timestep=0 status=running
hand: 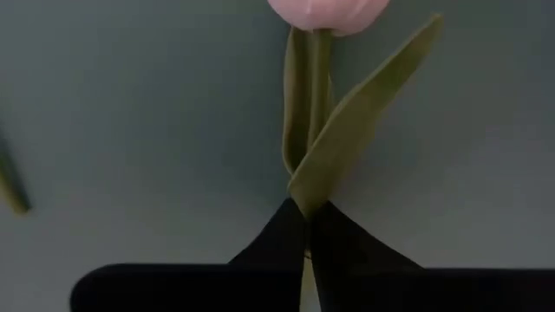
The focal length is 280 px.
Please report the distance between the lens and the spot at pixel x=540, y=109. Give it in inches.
Roughly 4.2 inches

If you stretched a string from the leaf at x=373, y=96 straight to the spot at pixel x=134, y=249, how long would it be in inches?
Roughly 4.6 inches

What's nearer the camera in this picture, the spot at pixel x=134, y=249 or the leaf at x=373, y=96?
The leaf at x=373, y=96

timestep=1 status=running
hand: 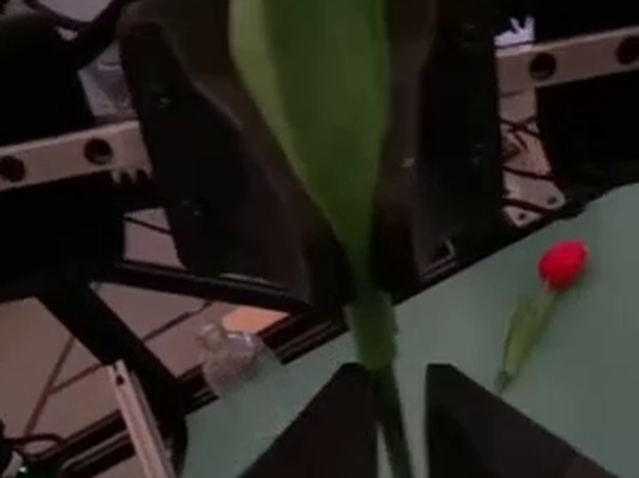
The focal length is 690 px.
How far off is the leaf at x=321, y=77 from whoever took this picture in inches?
Roughly 3.7 inches

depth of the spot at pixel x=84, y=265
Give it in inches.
Roughly 6.3 inches

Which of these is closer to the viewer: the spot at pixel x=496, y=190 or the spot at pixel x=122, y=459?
The spot at pixel x=496, y=190

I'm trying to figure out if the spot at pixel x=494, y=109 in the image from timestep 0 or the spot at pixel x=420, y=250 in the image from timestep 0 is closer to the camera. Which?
The spot at pixel x=494, y=109 in the image from timestep 0

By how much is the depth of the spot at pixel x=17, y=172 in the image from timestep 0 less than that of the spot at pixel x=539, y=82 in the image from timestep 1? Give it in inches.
1.3 inches

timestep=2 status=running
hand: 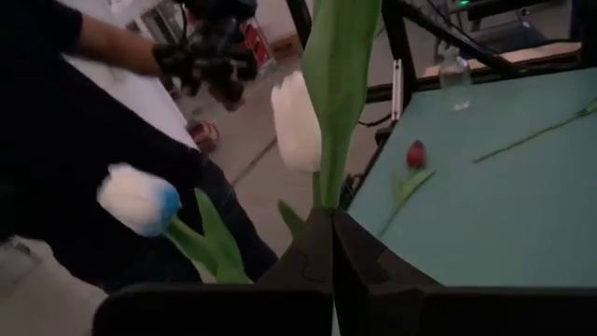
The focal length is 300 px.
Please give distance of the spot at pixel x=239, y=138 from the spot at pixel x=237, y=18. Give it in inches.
Roughly 119.2 inches

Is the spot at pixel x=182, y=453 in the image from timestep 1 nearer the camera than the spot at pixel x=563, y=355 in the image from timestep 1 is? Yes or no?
No

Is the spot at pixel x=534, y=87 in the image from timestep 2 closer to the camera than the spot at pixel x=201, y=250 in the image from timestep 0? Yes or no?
No

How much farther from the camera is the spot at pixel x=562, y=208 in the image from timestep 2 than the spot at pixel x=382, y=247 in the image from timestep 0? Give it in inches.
12.7 inches

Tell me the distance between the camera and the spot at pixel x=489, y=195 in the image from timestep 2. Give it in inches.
Roughly 17.7 inches

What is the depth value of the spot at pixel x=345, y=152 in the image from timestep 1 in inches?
Roughly 3.7 inches

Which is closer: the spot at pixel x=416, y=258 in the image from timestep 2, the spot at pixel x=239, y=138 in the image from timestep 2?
The spot at pixel x=416, y=258 in the image from timestep 2

